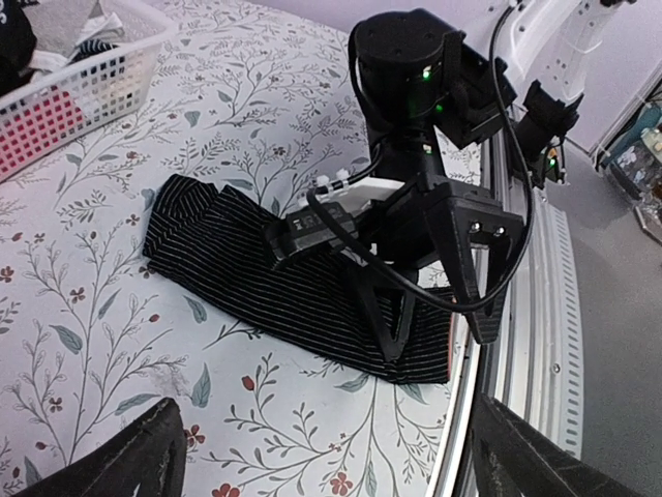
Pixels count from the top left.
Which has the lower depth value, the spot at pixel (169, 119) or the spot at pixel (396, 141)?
That's the spot at pixel (396, 141).

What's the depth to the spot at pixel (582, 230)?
Depth: 46.1 cm.

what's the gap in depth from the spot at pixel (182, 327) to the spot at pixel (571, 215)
Approximately 23.6 cm.

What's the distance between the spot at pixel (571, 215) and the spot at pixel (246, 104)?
51.4 cm or so.

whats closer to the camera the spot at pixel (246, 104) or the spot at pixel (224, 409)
It looks like the spot at pixel (224, 409) is nearer.

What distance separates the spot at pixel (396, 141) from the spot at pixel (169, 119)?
I'd say 27.0 cm.

